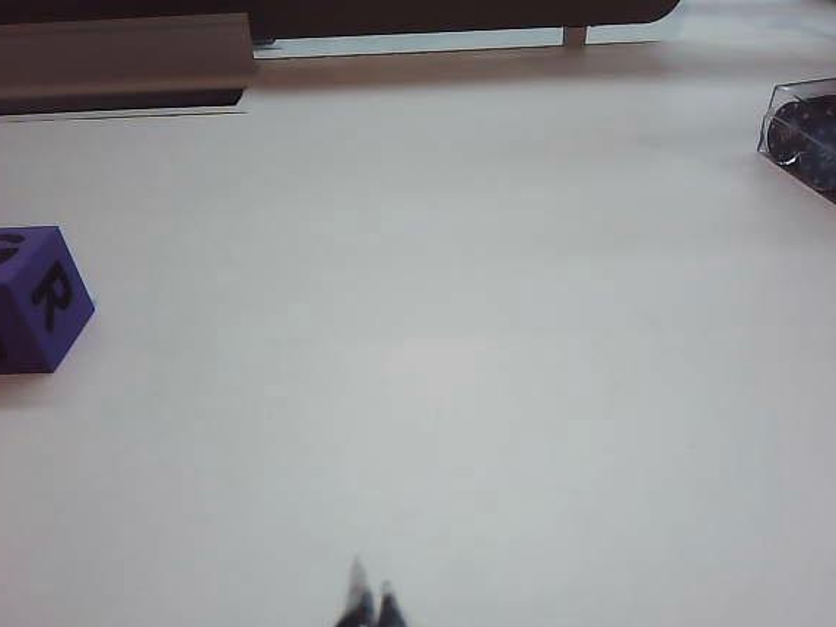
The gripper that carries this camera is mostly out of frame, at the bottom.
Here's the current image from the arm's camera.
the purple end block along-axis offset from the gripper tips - 19.4cm
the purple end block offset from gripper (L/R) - 17.5cm to the left
